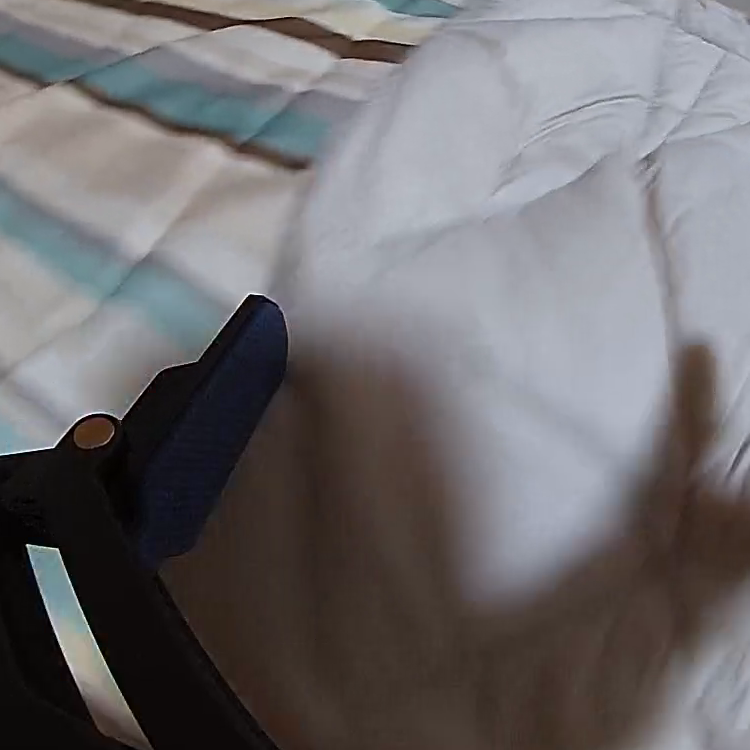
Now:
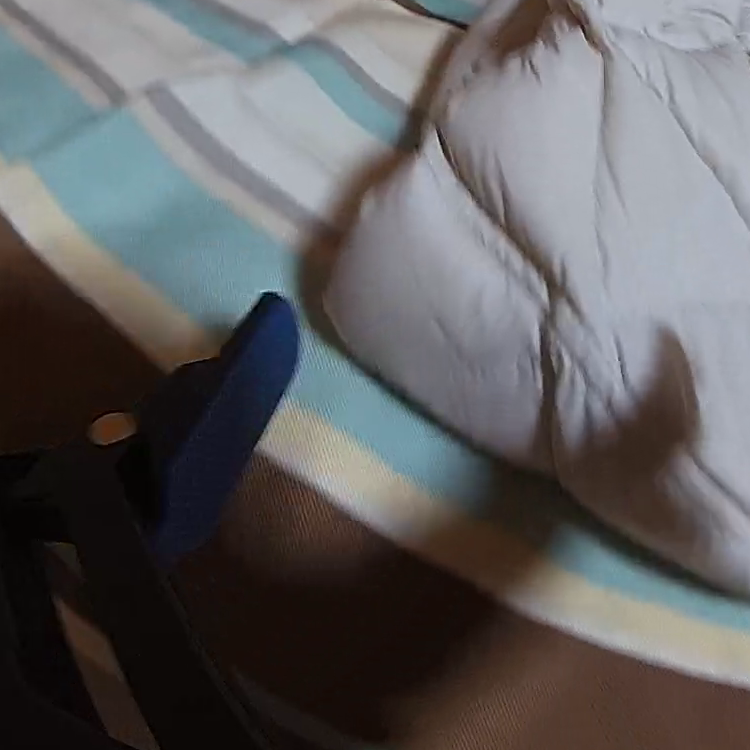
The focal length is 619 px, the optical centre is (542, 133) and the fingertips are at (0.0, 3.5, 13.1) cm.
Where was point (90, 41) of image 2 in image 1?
out of view
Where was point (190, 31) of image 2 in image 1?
[51, 272]
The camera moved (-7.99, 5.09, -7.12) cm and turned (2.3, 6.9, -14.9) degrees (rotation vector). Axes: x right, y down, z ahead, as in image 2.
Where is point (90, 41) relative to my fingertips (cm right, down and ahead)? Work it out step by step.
Same point in image 1: out of view, so can't triangulate
Estimated depth ≈ 20.6 cm
Right of the camera ≈ -18.9 cm
Down from the camera ≈ -3.8 cm
From the fingertips = (right, down, depth) - fingertips = (-18.9, -3.8, 20.6) - (0.0, 3.5, 13.1) = (-18.9, -7.3, 7.5) cm
Between the fingers? no
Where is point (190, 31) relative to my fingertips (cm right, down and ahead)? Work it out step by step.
Same point in image 1: (51, 272)
Lens distortion: too large to triangulate
Estimated depth ≈ 23.6 cm
Right of the camera ≈ -15.3 cm
Down from the camera ≈ -4.4 cm
From the fingertips = (right, down, depth) - fingertips = (-15.3, -4.4, 23.6) - (0.0, 3.5, 13.1) = (-15.3, -7.9, 10.5) cm
Between the fingers? no
